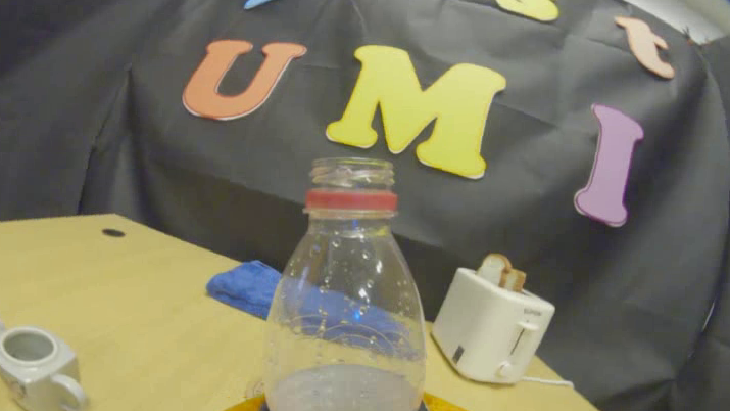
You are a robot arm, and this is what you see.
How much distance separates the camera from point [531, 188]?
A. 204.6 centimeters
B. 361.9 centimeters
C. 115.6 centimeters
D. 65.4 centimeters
D
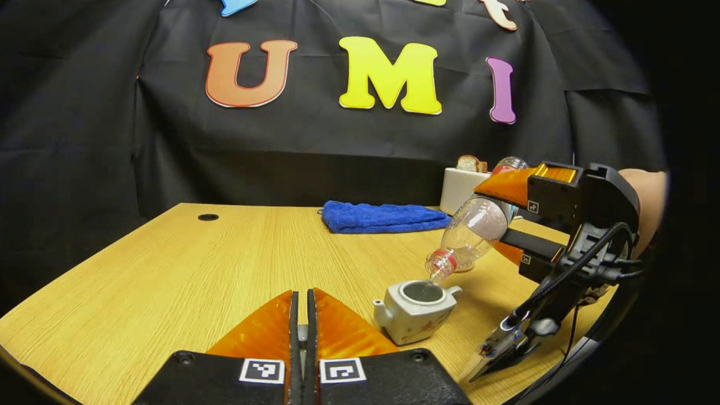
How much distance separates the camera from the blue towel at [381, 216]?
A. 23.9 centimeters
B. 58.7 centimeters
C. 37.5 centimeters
B
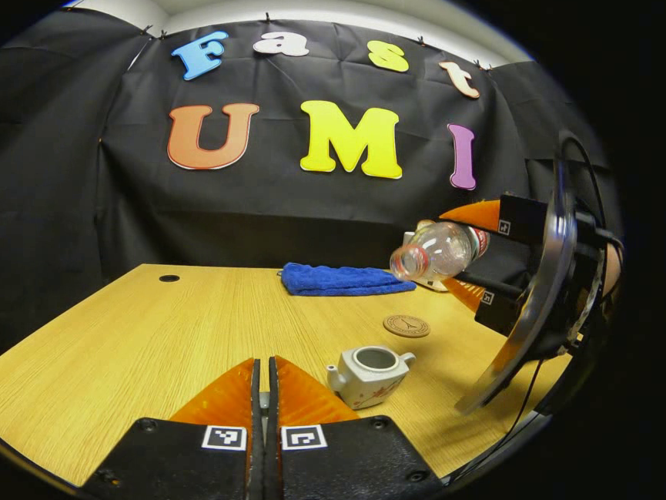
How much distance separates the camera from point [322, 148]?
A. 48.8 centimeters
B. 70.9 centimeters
B
